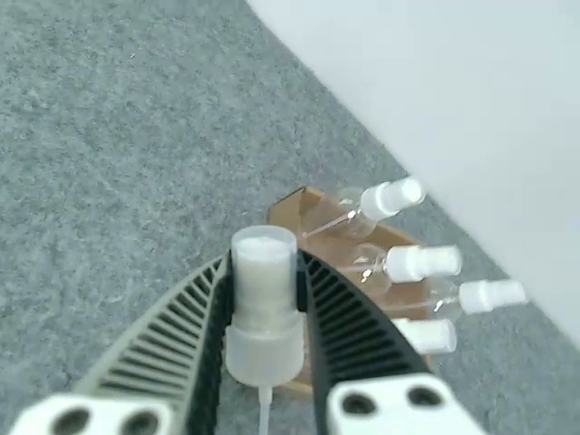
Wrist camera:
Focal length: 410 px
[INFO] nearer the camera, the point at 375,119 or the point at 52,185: point at 52,185
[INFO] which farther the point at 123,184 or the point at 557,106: point at 557,106
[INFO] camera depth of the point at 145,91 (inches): 12
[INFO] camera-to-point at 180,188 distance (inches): 12
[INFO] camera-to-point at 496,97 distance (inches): 17
